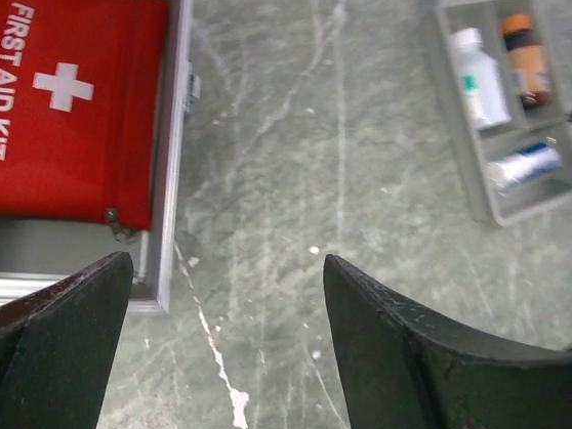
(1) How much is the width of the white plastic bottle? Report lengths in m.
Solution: 0.039 metres
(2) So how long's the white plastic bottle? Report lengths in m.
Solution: 0.100 metres
